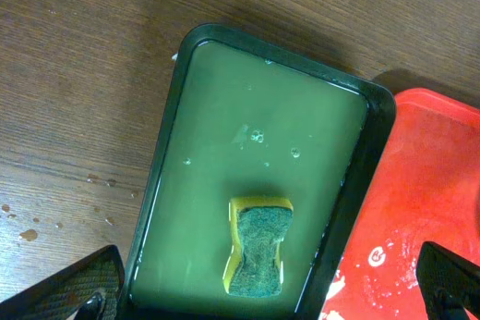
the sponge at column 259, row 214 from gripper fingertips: 17.2 centimeters
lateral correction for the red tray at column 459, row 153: right
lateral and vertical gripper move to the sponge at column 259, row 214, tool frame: left 1.0 centimeters; down 9.3 centimeters
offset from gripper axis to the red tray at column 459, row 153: right 21.4 centimeters; down 7.6 centimeters
